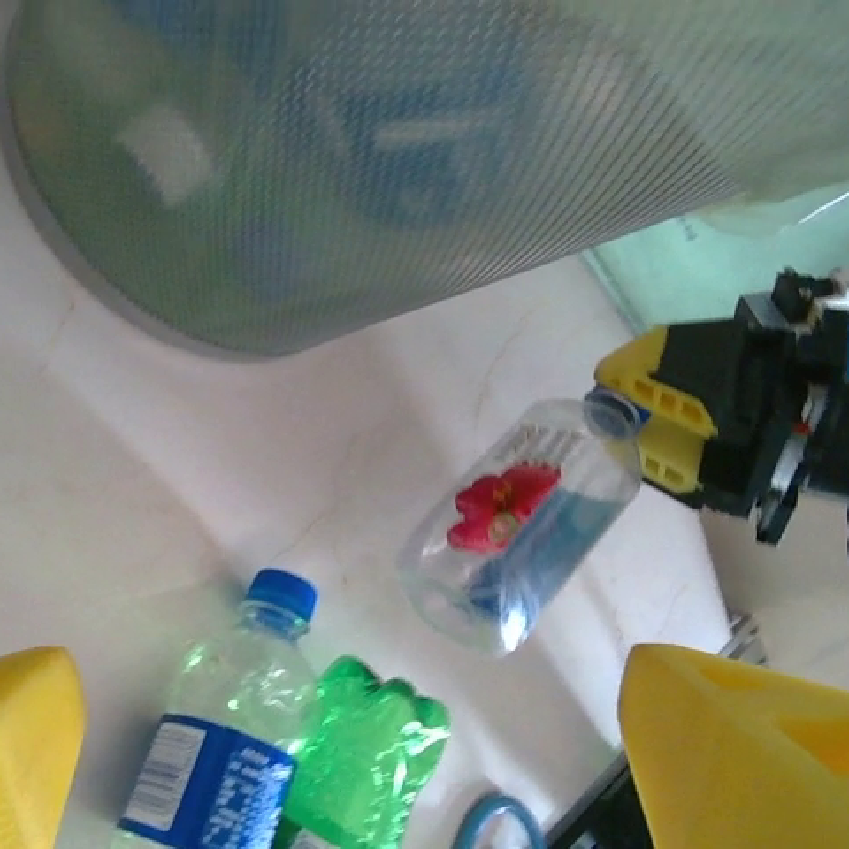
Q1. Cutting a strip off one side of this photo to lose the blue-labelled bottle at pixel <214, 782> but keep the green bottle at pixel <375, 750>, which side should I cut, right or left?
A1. Left

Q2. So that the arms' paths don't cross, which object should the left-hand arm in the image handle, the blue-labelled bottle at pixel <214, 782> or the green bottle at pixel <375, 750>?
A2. The blue-labelled bottle

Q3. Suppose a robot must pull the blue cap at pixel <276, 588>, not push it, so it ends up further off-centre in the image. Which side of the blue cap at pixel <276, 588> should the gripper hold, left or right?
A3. Left

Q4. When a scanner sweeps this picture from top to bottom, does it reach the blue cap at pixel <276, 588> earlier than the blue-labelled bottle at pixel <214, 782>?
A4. Yes

